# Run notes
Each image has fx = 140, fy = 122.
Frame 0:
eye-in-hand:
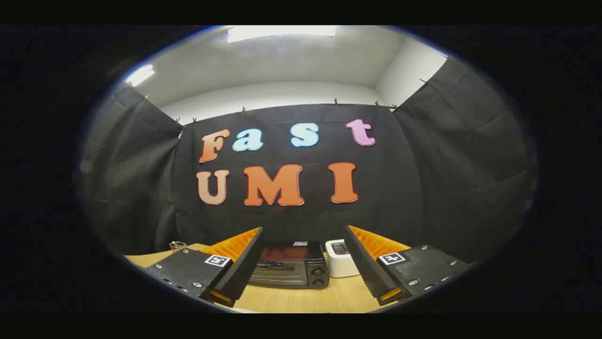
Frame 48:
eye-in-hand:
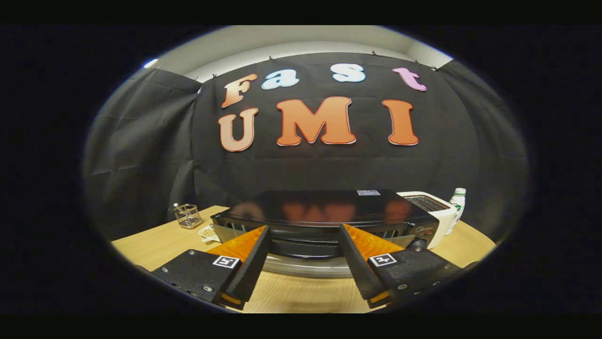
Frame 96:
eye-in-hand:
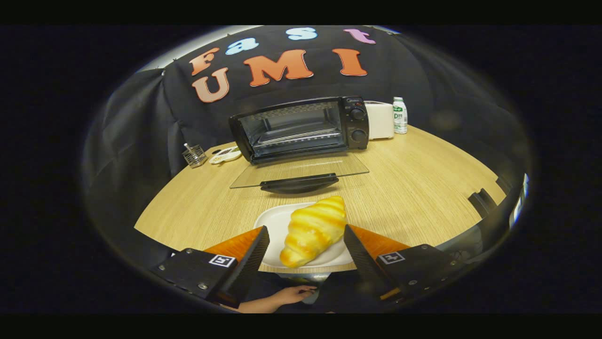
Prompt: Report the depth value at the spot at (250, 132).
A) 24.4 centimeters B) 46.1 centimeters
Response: B

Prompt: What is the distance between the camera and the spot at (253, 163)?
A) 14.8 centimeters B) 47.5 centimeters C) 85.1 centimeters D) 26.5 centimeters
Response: B

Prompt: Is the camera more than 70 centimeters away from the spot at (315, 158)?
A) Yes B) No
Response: B

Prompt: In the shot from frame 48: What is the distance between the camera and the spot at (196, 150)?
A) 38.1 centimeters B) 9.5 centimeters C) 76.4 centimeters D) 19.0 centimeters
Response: C

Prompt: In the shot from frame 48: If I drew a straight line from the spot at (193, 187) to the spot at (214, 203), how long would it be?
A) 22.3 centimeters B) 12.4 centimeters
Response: A

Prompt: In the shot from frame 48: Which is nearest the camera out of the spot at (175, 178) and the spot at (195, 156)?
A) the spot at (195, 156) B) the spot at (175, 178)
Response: B

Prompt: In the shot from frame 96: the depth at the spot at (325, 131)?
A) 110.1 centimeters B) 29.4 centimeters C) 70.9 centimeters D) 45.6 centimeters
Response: D

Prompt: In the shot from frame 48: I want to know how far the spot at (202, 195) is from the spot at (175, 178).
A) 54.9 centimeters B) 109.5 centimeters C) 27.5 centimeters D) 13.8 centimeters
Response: C

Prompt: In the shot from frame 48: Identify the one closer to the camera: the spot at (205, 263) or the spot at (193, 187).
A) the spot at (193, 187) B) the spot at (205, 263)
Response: B

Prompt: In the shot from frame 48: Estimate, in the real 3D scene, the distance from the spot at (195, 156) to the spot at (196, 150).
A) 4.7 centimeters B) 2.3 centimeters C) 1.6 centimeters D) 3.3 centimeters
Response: A

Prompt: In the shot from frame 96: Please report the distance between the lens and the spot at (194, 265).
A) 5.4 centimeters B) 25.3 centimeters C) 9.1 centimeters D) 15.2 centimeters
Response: A

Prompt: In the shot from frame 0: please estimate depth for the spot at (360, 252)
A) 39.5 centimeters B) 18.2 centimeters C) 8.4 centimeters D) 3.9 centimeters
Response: C

